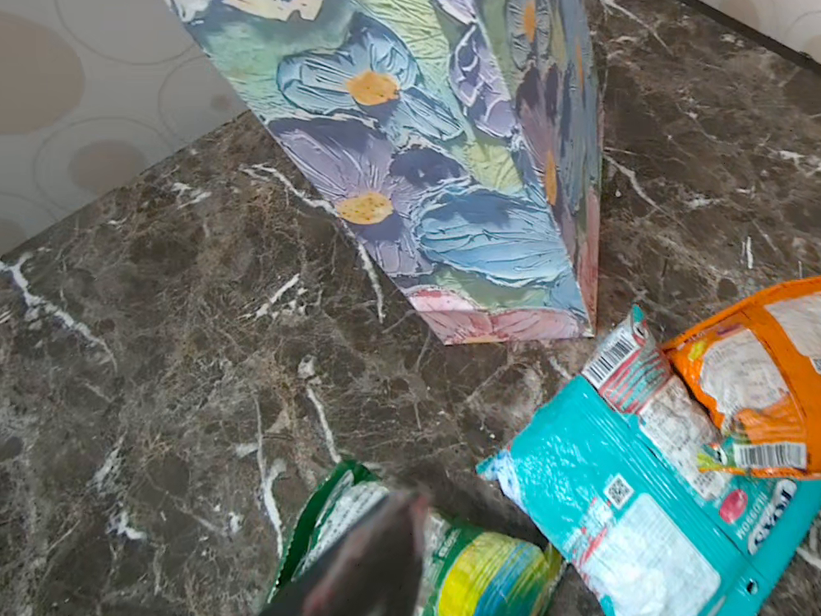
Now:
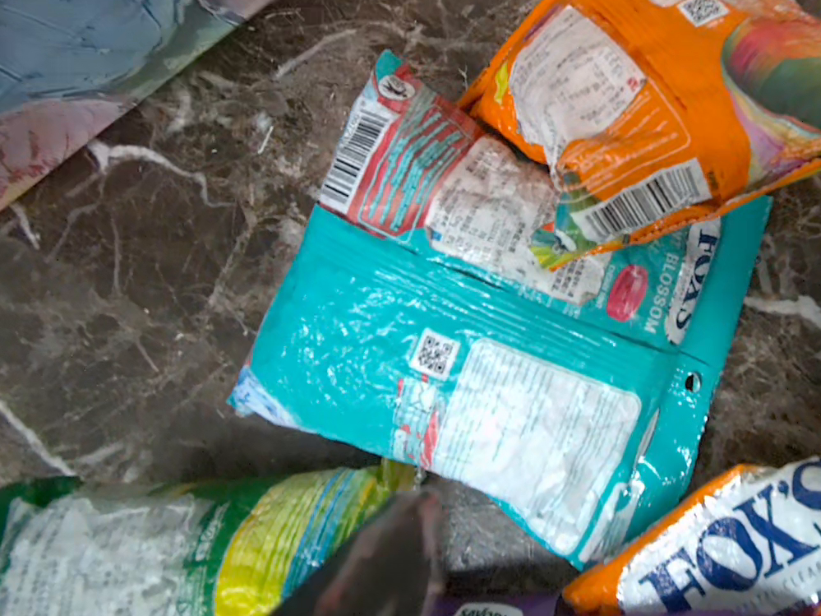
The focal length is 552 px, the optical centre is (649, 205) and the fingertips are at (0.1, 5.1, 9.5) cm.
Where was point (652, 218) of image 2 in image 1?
[770, 465]
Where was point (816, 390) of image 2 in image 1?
out of view
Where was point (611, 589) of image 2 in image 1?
out of view
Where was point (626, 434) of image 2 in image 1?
[704, 600]
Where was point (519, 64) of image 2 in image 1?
[715, 349]
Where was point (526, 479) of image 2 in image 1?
[638, 598]
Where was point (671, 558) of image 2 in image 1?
out of view
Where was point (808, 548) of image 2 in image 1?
out of view
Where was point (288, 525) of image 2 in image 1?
[492, 559]
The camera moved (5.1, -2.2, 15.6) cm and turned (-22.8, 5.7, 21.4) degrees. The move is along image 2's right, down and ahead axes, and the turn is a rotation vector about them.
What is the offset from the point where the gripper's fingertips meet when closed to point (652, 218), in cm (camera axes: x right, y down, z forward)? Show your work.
Match in image 1: (770, 465)
Lens distortion: small, but non-square pixels can throw off triangulation
Depth: about 14.9 cm
Right of the camera = (x - centre x) * depth / focal length = (652 - 649) * 14.9 / 552 = 0.1 cm
Down from the camera = (y - centre y) * depth / focal length = (218 - 205) * 14.9 / 552 = 0.4 cm
From the fingertips = (right, down, depth) - fingertips = (0.1, 0.4, 14.9) - (0.1, 5.1, 9.5) = (0.0, -4.7, 5.4) cm
Between the fingers? no
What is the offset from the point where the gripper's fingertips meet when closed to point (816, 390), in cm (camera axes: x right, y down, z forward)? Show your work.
Match in image 1: out of view, so can't triangulate
Depth: about 19.7 cm
Right of the camera: about 6.0 cm
Down from the camera: about 6.2 cm
From the fingertips = (right, down, depth) - fingertips = (6.0, 6.2, 19.7) - (0.1, 5.1, 9.5) = (5.9, 1.1, 10.2) cm
Between the fingers? no
